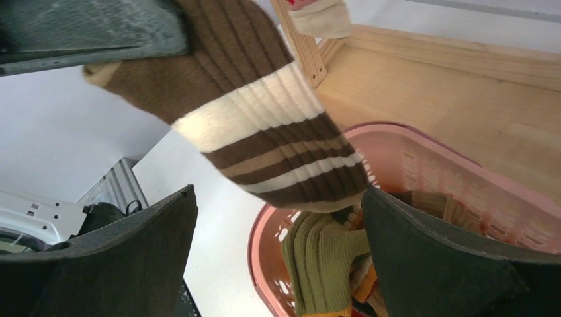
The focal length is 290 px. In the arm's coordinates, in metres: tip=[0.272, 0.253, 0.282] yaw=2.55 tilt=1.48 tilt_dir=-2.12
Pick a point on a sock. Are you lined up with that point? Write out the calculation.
Sock: at (264, 126)
Spot straight below the gripper: (287, 197)
Gap right in the picture ≈ 0.010 m (measured parallel to the ground, though from here the point appears left of the landing spot)
Gap up in the picture ≈ 0.014 m
Picture right, in the arm's axes = (cos(yaw), sin(yaw)) = (cos(2.55), sin(2.55)) = (-0.830, 0.558)
Picture up, in the arm's axes = (-sin(yaw), cos(yaw)) = (-0.558, -0.830)
Move = gap right · picture right + gap up · picture up = 0.010 · (-0.830, 0.558) + 0.014 · (-0.558, -0.830) = (-0.016, -0.006) m
New position = tip + move = (0.272, 0.253) + (-0.016, -0.006) = (0.256, 0.247) m
Length of the move = √((-0.016)² + (-0.006)²) = 0.017 m
Lined up (within 0.02 m)? 0.017 < 0.02, so yes
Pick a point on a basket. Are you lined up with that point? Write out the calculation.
Basket: at (423, 141)
Spot straight below the gripper: (287, 197)
Gap right in the picture ≈ 0.084 m
Gap up in the picture ≈ 0.082 m
Picture right, in the arm's axes = (cos(yaw), sin(yaw)) = (cos(2.55), sin(2.55)) = (-0.830, 0.558)
Picture up, in the arm's axes = (-sin(yaw), cos(yaw)) = (-0.558, -0.830)
Move = gap right · picture right + gap up · picture up = 0.084 · (-0.830, 0.558) + 0.082 · (-0.558, -0.830) = (-0.115, -0.021) m
New position = tip + move = (0.272, 0.253) + (-0.115, -0.021) = (0.157, 0.232) m
Length of the move = √((-0.115)² + (-0.021)²) = 0.117 m
Lined up (within 0.02 m)? 0.117 ≥ 0.02, so no
